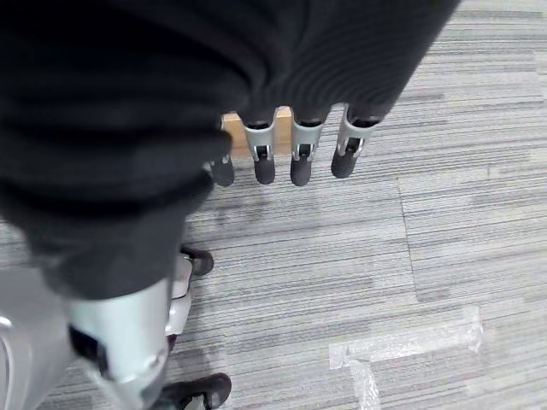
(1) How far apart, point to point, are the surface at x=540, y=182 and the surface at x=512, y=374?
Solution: 43.9 centimetres
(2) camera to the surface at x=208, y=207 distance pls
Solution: 56.6 centimetres
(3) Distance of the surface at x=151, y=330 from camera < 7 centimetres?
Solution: no
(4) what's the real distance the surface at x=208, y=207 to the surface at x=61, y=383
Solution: 45.7 centimetres
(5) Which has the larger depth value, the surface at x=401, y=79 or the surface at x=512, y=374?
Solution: the surface at x=512, y=374
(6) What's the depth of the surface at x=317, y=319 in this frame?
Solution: 57.4 centimetres
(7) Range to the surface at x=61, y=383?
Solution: 53.6 centimetres
